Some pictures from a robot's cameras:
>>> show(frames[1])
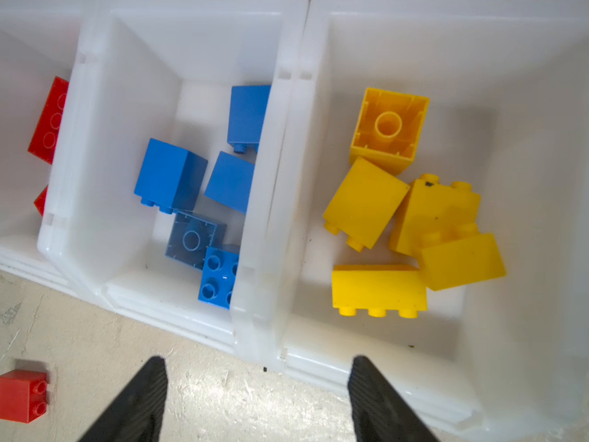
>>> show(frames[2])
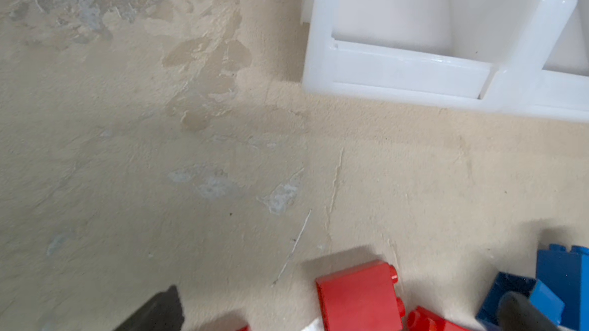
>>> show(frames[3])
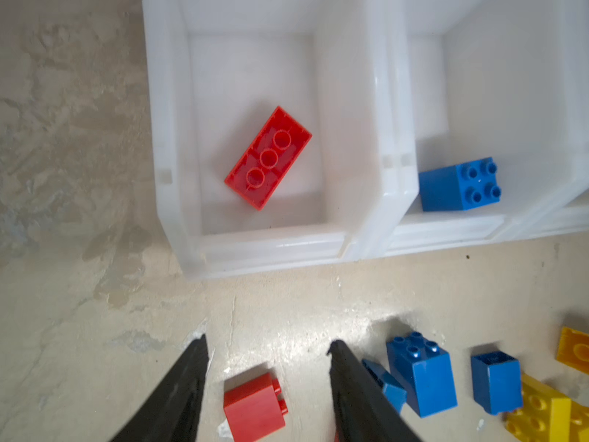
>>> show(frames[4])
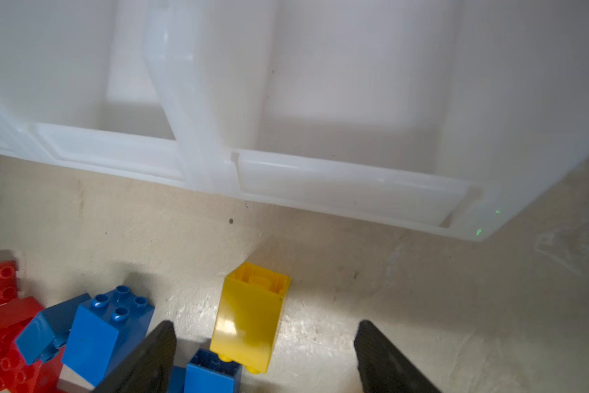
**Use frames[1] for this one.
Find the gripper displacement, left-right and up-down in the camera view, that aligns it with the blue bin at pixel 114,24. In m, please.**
left: 0.080 meters and up: 0.098 meters

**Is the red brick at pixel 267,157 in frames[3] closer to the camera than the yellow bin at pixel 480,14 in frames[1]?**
no

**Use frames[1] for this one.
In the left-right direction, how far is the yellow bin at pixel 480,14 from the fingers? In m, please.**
right: 0.090 meters

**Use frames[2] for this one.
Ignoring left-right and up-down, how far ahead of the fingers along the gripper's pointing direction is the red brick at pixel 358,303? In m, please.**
0.054 meters

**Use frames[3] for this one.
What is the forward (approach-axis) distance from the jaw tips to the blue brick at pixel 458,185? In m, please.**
0.104 meters

